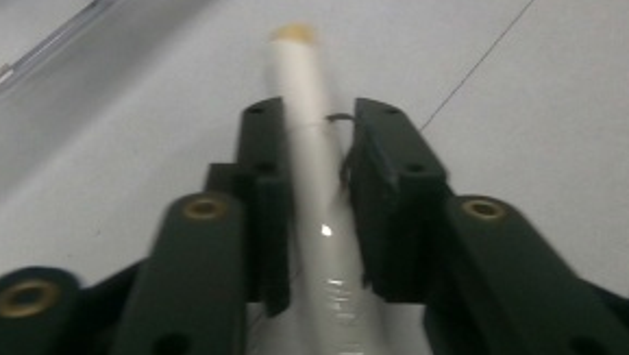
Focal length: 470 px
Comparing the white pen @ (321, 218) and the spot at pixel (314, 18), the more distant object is the spot at pixel (314, 18).
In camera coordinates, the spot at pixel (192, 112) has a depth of 0.110 m.
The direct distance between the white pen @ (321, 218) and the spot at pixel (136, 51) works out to 0.065 m.
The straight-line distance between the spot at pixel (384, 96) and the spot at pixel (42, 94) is 0.082 m.
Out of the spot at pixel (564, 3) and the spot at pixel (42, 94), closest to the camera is the spot at pixel (42, 94).
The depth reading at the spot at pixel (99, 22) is 0.117 m.
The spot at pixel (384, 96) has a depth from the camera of 0.116 m.
